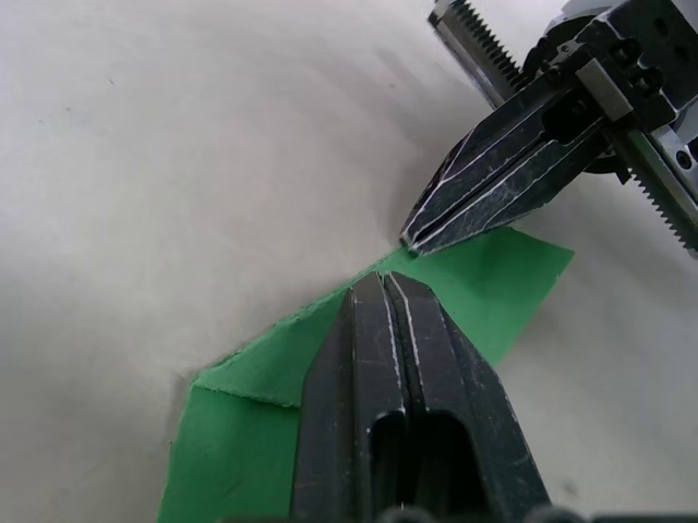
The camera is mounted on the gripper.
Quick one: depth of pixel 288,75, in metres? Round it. 0.14 metres
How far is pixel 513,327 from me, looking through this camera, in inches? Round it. 5 inches
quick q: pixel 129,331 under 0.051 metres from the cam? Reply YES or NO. NO
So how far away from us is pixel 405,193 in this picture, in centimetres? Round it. 13 centimetres
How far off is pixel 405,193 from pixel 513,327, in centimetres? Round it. 5 centimetres
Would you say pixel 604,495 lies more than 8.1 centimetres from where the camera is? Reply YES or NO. YES
